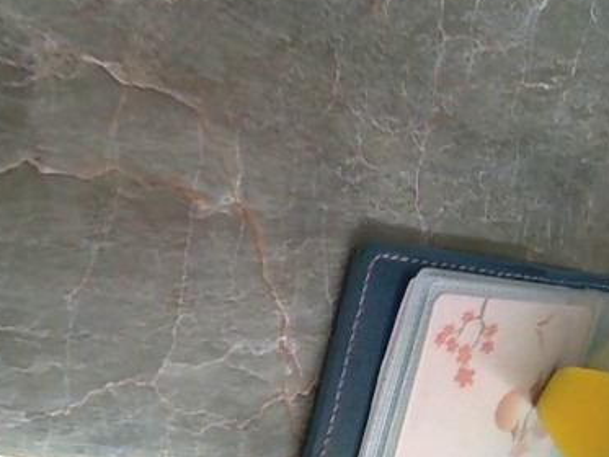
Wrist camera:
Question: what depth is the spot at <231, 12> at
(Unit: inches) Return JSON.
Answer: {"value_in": 5.0}

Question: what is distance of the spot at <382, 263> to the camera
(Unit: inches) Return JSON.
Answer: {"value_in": 6.0}

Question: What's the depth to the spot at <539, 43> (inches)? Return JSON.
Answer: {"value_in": 6.6}

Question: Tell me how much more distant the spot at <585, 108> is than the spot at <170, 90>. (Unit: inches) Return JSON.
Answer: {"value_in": 2.2}

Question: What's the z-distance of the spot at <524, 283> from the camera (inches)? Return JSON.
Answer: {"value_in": 6.8}

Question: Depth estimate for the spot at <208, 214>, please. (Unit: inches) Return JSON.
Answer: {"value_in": 5.2}

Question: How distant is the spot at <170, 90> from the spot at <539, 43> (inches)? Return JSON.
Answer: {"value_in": 3.7}

